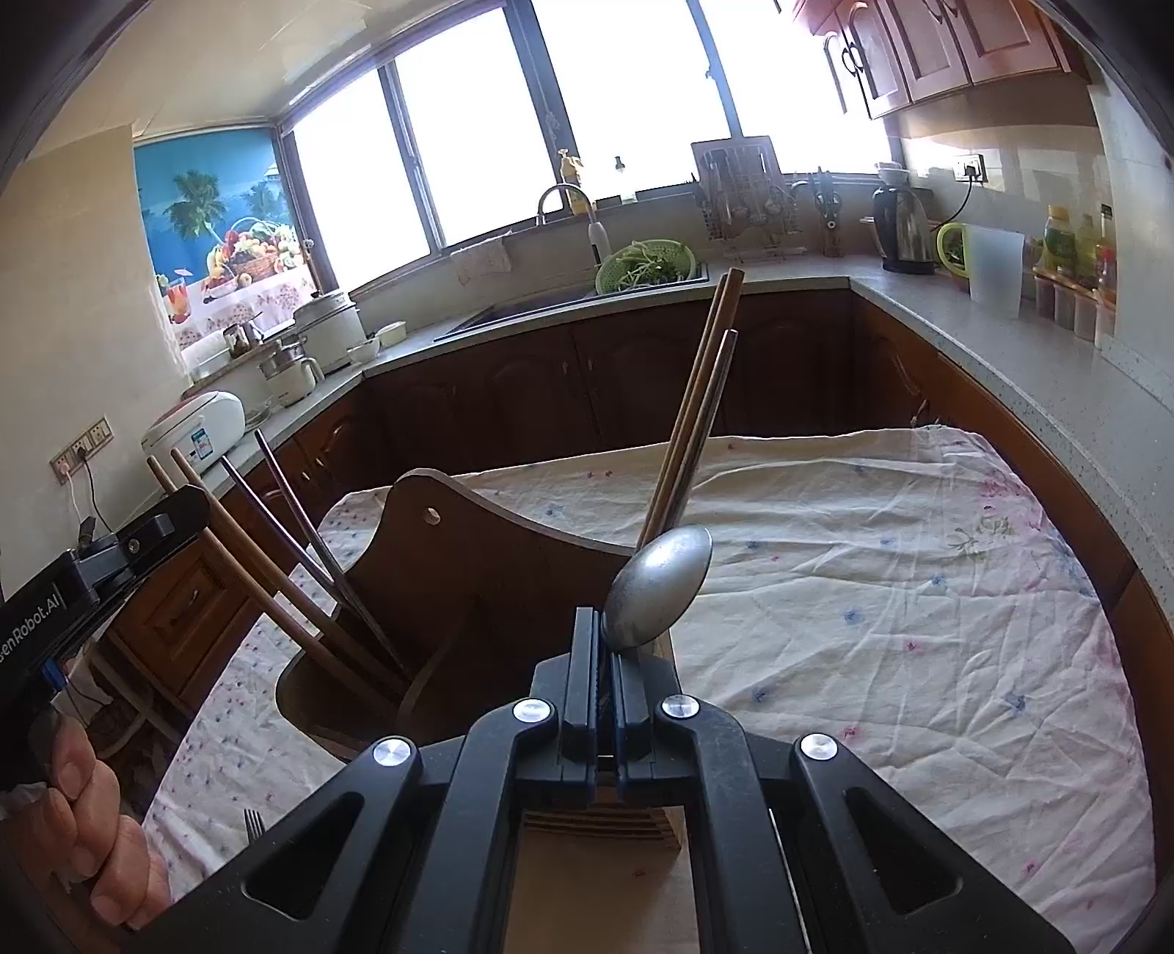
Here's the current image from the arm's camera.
[request] What's the range from the camera to the metal spoon?
[reply] 3.9 inches from the camera.
[request] The metal spoon width?
[reply] Best guess: 0.7 inches.
[request] How long is the metal spoon physically?
[reply] 1.4 inches end to end.
[request] how far the holder at [470, 588] from the metal spoon at [661, 588]
[reply] Roughly 3.4 inches in a straight line.
[request] How far off is the floral cloth from whoever took this picture?
[reply] Around 9.9 inches.
